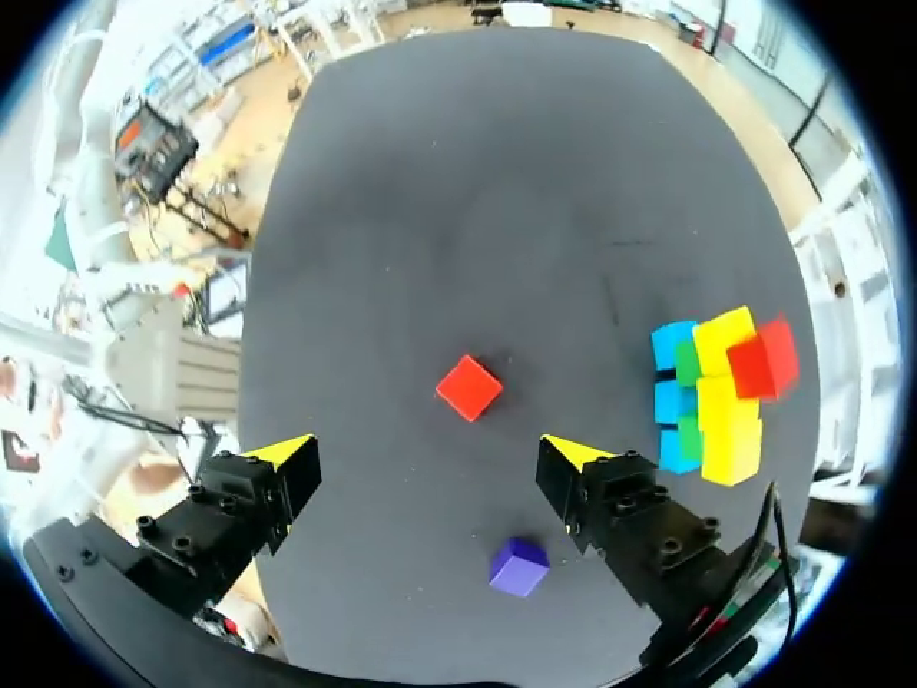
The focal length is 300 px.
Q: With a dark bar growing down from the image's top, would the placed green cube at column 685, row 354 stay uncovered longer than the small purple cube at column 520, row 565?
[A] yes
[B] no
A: B
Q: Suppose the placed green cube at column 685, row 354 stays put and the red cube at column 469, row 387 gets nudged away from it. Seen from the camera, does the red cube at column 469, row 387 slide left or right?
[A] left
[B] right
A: A
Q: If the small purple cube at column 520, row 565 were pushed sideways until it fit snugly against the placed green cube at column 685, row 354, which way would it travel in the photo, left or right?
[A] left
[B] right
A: B
